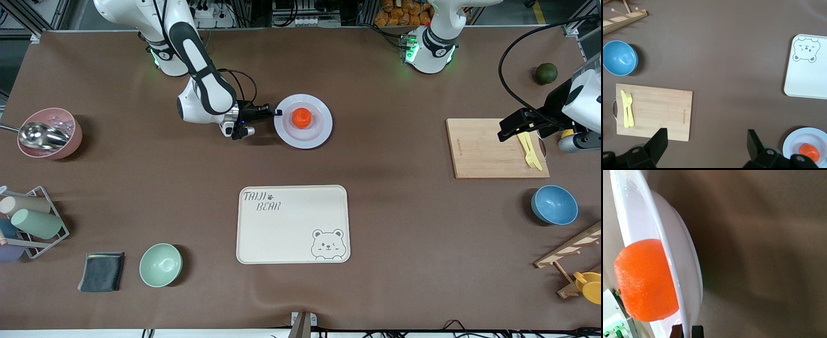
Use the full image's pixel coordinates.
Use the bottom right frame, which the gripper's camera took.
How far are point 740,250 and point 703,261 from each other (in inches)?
2.15

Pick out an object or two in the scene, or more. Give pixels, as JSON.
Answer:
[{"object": "plate", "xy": [640, 198]}]

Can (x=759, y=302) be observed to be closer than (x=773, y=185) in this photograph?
No

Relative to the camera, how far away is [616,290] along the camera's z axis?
2.325 ft

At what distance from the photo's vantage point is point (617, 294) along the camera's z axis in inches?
27.83

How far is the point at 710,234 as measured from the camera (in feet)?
0.621

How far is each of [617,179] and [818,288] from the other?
185 millimetres

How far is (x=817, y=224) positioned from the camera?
0.381 feet

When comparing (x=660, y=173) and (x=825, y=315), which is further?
(x=660, y=173)

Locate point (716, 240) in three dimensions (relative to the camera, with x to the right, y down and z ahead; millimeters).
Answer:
(1, -11, 185)

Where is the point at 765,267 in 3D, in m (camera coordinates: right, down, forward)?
(0.033, 0.009, 0.156)

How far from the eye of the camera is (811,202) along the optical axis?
0.114 meters

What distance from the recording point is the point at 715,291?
0.712ft

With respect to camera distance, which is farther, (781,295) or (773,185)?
(781,295)

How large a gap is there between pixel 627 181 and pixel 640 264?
0.262ft

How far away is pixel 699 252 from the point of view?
213mm

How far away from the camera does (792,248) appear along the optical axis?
13.2 cm

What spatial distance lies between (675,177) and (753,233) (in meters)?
0.091
